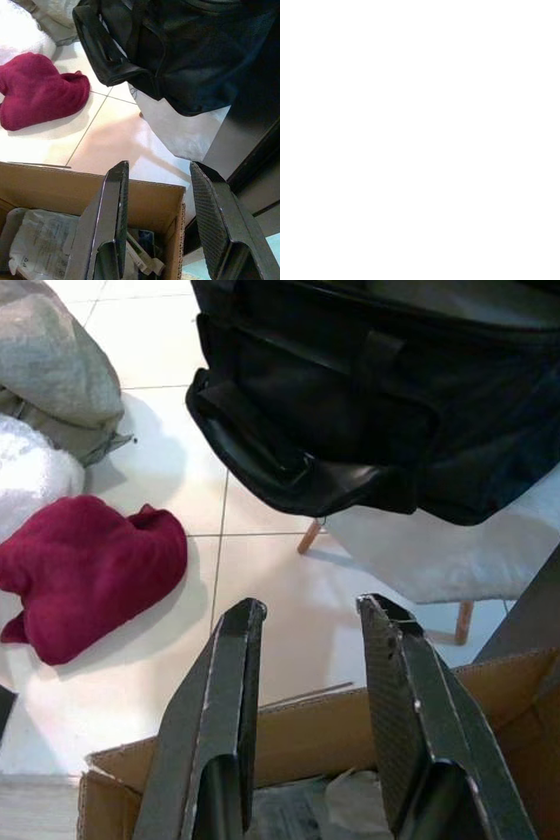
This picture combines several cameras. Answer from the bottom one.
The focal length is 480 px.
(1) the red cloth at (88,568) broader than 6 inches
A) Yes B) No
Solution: A
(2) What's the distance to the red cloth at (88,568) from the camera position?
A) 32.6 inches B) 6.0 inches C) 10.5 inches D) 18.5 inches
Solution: A
